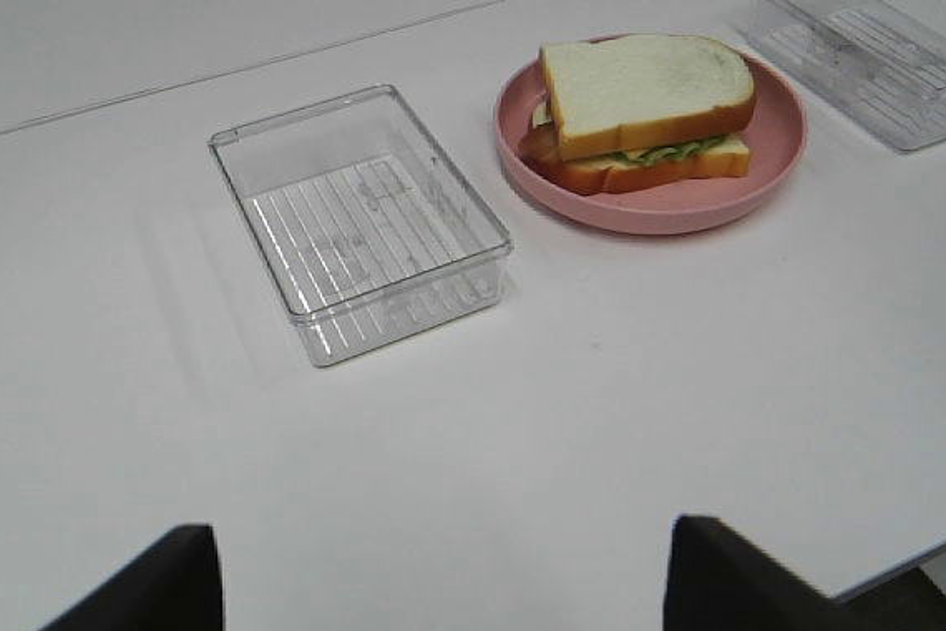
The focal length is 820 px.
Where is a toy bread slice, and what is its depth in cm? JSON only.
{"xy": [639, 90], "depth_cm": 54.1}
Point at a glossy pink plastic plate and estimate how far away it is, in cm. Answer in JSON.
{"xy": [687, 206], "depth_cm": 54.0}
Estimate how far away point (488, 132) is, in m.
0.613
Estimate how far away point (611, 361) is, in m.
0.464
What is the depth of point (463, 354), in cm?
47.4
